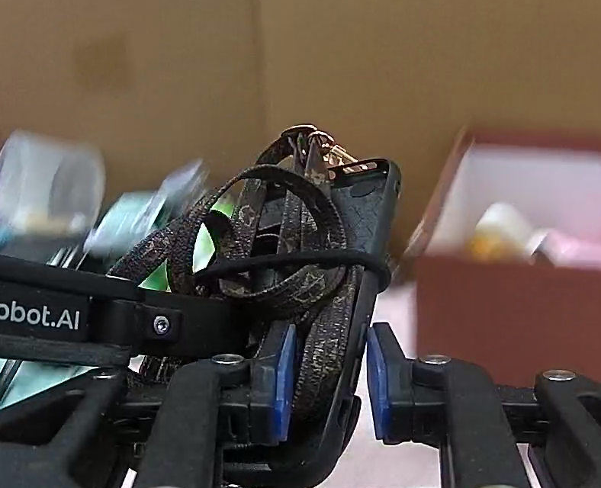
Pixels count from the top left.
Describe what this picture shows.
A black gripper with blue pads is at a black phone case with a dark patterned strap bundled against it, with an open reddish-brown box and other blurry items in the background.

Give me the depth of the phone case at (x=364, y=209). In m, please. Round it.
about 0.17 m

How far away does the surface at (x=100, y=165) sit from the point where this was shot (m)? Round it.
about 0.52 m

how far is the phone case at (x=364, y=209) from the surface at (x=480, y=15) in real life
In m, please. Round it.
about 0.26 m

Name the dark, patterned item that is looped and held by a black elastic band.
A patterned strap

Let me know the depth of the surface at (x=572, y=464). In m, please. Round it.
about 0.07 m

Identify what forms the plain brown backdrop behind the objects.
Apparently cardboard

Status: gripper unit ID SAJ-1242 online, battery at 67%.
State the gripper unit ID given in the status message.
The gripper unit ID is SAJ-1242.

